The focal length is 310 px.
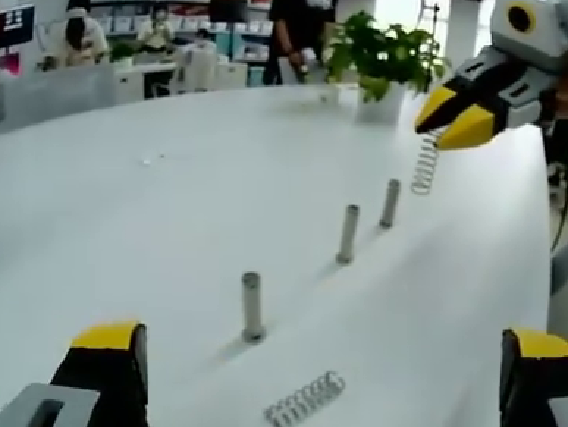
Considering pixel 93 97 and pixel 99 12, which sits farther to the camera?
pixel 99 12

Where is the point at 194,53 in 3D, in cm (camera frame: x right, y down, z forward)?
(-88.2, -144.6, 253.9)

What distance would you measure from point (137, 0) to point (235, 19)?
1.941 m

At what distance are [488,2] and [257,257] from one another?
5.417 m

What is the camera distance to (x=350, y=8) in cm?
488.5

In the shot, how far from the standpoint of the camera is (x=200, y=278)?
26.7 cm

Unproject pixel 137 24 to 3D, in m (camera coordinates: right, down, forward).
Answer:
(-2.440, -2.841, 3.834)

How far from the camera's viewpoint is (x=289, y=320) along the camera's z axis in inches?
9.10

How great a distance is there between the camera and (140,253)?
28.9cm

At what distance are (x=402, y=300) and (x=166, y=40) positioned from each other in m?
4.054

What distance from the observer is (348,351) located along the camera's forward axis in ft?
0.670

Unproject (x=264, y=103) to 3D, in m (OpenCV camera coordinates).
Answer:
(-0.071, -0.367, 1.002)

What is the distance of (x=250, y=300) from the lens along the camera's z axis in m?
0.192

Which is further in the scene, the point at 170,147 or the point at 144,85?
the point at 144,85

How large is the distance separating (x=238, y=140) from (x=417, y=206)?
1.253 feet

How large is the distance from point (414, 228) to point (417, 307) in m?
0.136

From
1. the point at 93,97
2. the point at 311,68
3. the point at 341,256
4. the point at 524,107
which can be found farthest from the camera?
the point at 311,68

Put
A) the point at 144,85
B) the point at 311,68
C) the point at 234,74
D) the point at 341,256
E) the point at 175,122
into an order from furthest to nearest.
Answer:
the point at 234,74
the point at 144,85
the point at 311,68
the point at 175,122
the point at 341,256

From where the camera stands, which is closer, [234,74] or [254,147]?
[254,147]

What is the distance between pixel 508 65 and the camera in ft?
0.648

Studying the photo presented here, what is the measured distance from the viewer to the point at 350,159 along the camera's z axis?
0.552 metres

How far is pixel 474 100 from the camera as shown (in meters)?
0.212

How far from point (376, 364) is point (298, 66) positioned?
147.0 centimetres
